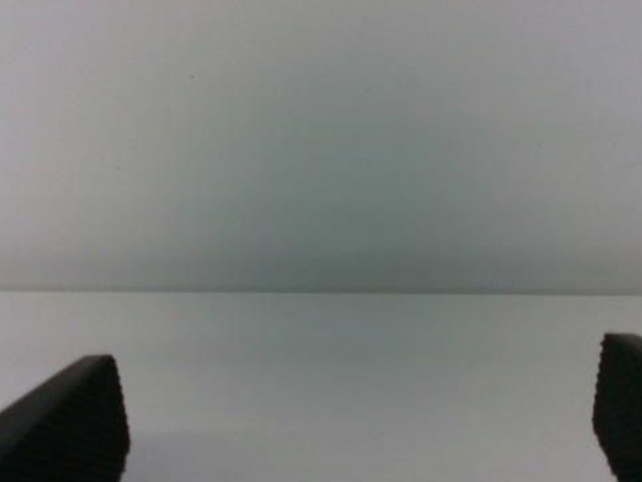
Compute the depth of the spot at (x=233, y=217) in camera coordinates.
Maybe 64.7 cm.
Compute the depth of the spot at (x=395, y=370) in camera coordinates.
Maybe 48.0 cm.
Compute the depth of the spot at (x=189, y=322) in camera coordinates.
Maybe 55.4 cm.
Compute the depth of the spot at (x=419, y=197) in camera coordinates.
Maybe 64.0 cm.
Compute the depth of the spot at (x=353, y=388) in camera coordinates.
Maybe 45.5 cm.
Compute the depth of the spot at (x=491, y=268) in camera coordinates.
Maybe 66.6 cm.
